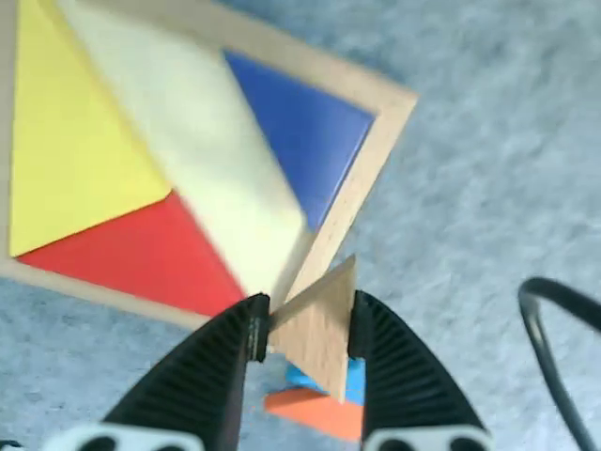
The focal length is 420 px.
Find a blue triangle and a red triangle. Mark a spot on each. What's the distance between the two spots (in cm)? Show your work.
Blue triangle: pixel (314, 131), depth ≈ 13.2 cm
Red triangle: pixel (151, 253), depth ≈ 15.5 cm
Offset across the image ≈ 7.1 cm
Depth offset = 15.5 − 13.2 = 2.3 cm
Distance = √(offset across the image² + depth offset²) = √(7.1² + 2.3²) = 7.5 cm
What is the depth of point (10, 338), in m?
0.192
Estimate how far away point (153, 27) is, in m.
0.122
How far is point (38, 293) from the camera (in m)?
0.178
